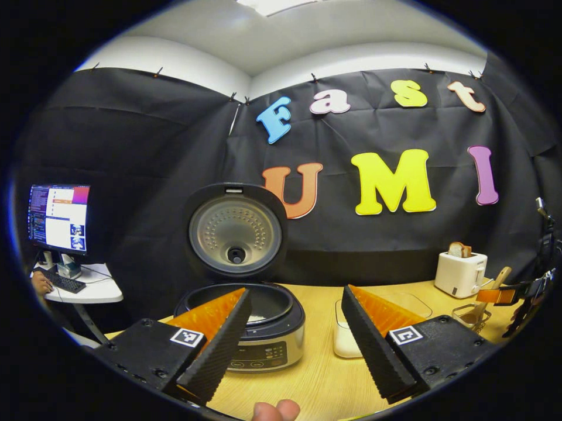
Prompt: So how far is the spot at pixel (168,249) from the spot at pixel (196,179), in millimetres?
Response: Around 450 millimetres, point to point.

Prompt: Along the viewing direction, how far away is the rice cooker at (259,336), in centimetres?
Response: About 18.0 centimetres from the camera.

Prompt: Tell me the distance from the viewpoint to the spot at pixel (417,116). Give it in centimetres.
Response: The depth is 54.0 centimetres.

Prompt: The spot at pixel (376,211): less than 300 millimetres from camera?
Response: No

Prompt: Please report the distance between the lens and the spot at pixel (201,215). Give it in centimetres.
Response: 33.8 centimetres or so.

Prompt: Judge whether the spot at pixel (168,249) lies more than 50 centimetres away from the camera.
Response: Yes

